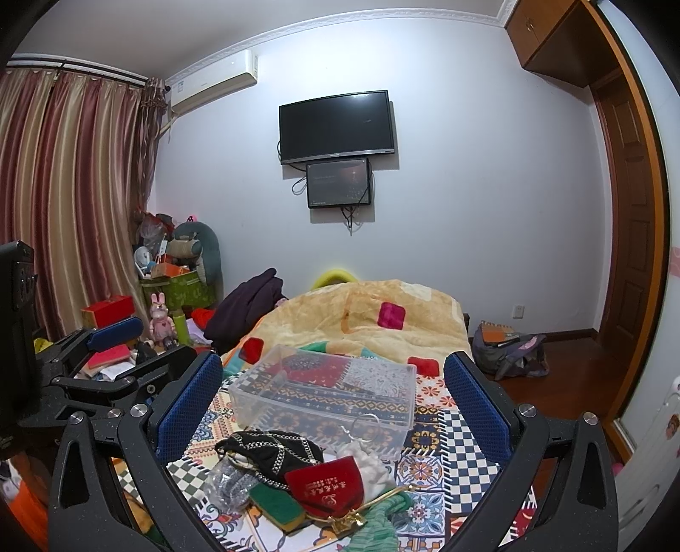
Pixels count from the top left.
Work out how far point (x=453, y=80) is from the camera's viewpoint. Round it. 48 in
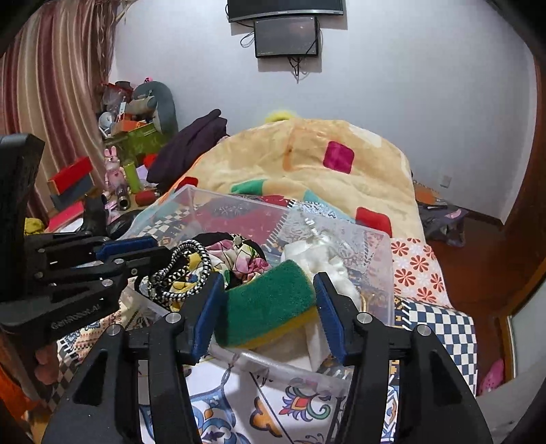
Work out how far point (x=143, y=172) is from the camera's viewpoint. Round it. 39 in
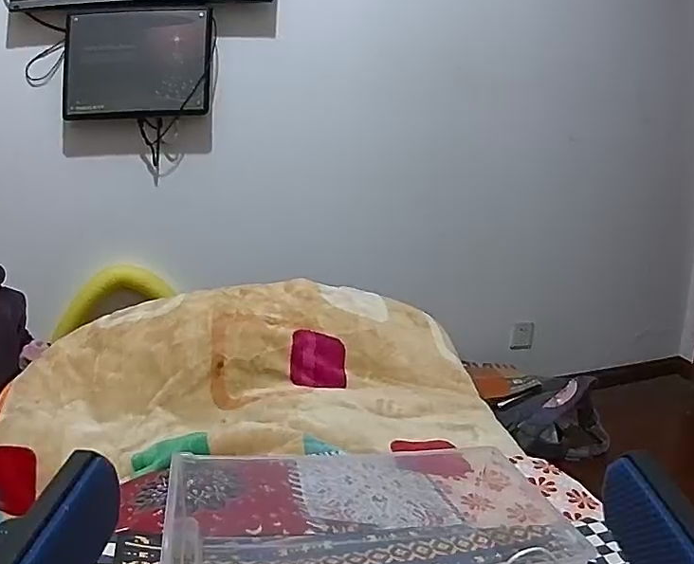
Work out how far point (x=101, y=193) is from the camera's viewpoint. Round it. 59 in
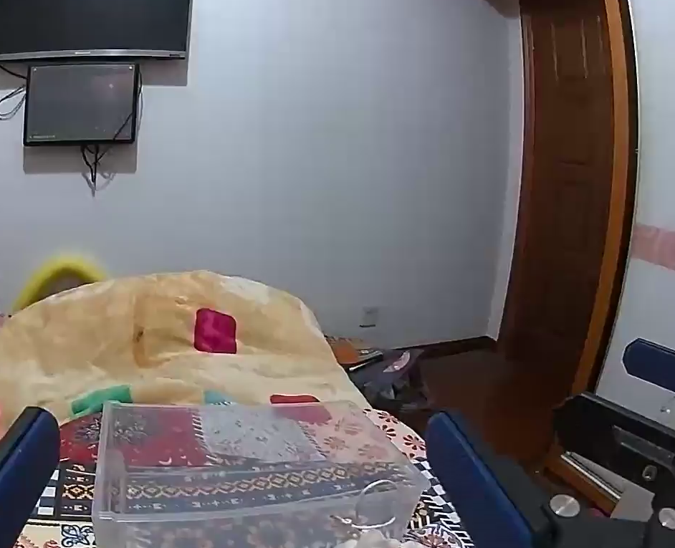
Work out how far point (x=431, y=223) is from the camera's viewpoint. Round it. 83 in
